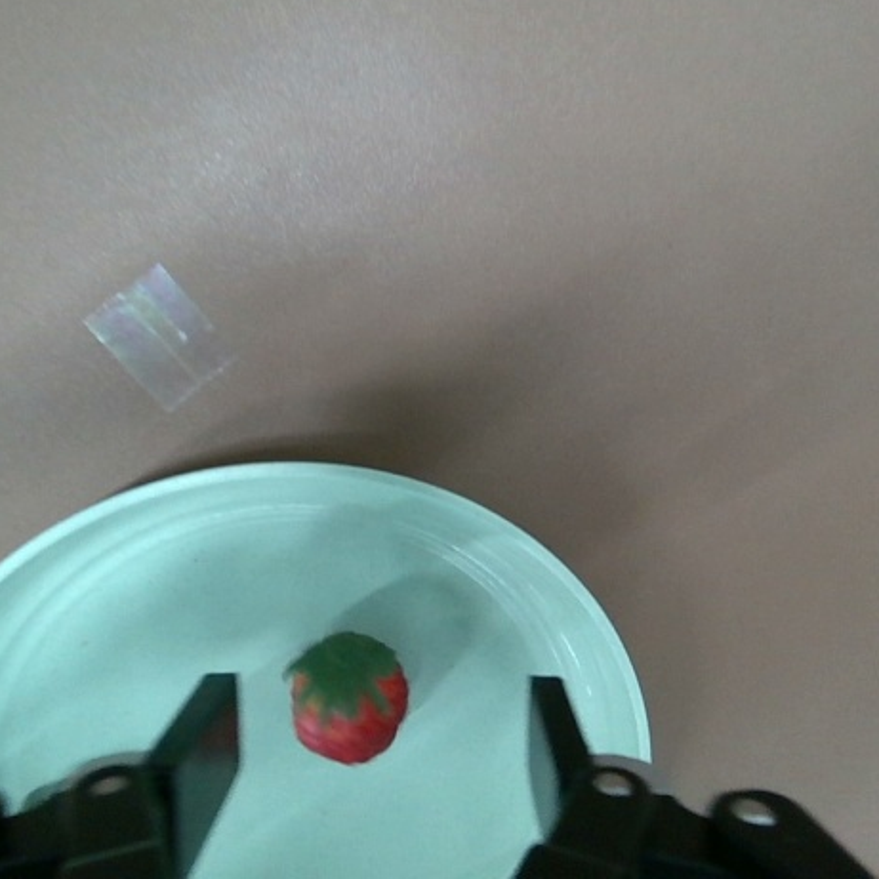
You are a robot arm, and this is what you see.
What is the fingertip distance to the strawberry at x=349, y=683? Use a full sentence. Measured at the fingertips, my distance to the strawberry at x=349, y=683 is 2.3 centimeters.
